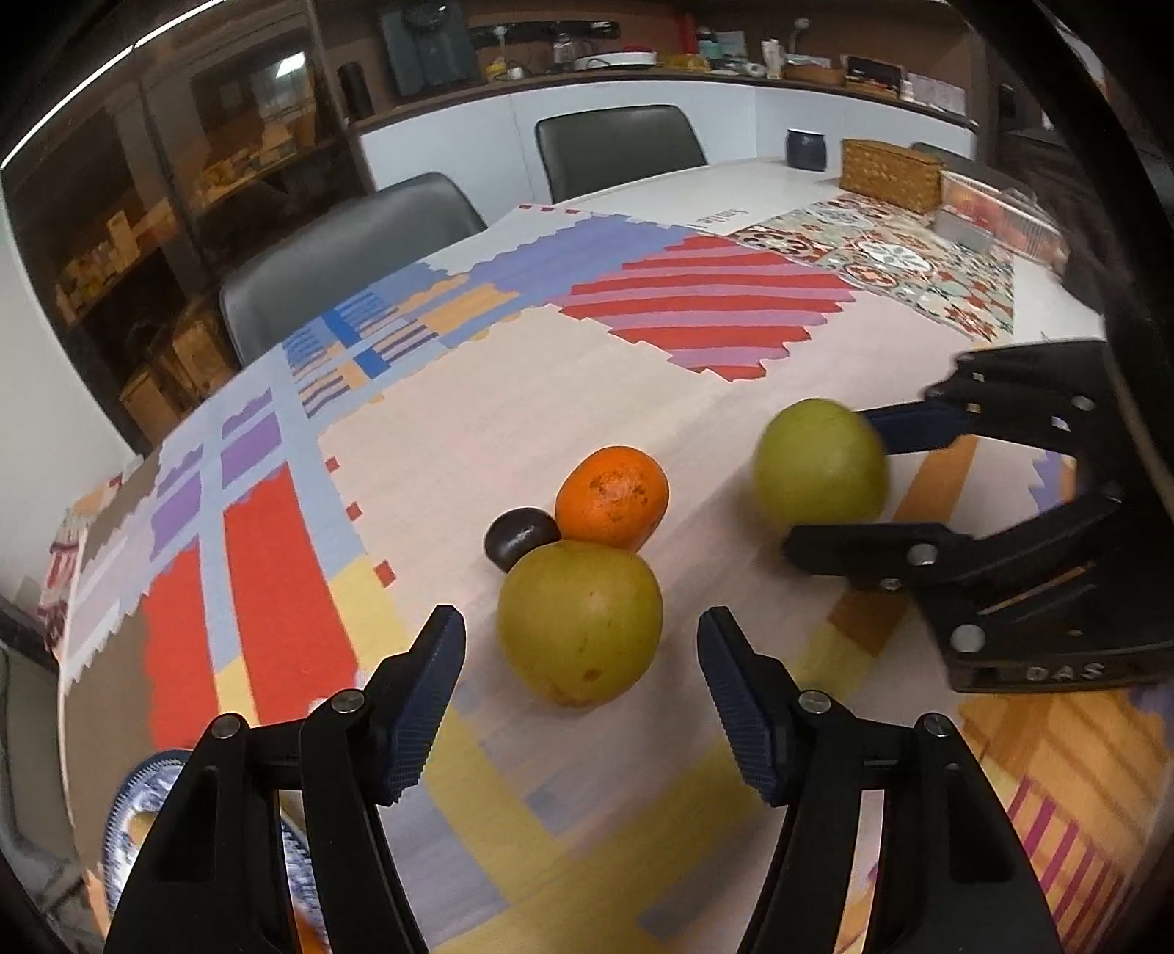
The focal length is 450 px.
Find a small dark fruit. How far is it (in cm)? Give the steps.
Pixel: (519, 531)
Edge pixels: (486, 554), (550, 515)
Span in pixels = sqrt((550 - 486)^2 + (554 - 515)^2) = 75 px
True span ≈ 2.6 cm
Distance = focal length * true span / span in pixels = 450 * 2.6 / 75 = 15.6 cm
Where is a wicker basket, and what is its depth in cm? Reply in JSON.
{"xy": [902, 177], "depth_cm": 42.4}
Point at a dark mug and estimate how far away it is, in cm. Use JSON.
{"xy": [805, 147], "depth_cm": 59.3}
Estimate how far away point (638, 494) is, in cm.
14.4
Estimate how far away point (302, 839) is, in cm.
9.8
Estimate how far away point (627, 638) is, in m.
0.11
